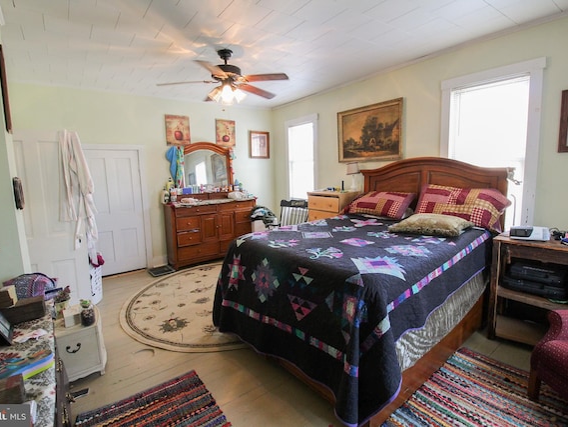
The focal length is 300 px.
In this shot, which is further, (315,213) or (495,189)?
(315,213)

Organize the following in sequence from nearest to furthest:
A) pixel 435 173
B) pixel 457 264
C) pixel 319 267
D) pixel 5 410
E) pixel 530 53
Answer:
pixel 5 410 → pixel 319 267 → pixel 457 264 → pixel 530 53 → pixel 435 173

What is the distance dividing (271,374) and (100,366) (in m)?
1.21

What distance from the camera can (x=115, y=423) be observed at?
1.70m

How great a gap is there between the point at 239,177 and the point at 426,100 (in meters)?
3.16

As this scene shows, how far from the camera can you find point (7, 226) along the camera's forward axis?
1.85 meters

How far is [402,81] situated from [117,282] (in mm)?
4432

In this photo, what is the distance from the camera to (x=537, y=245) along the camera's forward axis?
2194mm

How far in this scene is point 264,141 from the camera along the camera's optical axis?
5547 millimetres

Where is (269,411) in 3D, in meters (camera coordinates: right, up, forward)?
(-0.09, -1.18, 1.78)

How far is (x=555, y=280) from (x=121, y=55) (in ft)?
13.7

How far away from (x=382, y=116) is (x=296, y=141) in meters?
1.75

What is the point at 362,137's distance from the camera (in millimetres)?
4041

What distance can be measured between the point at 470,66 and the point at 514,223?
5.21ft

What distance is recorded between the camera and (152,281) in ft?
13.0

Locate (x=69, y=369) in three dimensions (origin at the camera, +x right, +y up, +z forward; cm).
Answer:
(-145, -105, 200)

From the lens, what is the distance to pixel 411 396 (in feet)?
6.08

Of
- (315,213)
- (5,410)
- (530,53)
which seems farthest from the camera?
(315,213)

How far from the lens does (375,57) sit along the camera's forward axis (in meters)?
3.24

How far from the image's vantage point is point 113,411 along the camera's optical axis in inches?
70.4

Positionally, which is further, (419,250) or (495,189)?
(495,189)

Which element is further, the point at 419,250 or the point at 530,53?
the point at 530,53

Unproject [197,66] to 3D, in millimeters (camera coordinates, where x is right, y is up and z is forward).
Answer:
(-956, 1612, 3272)
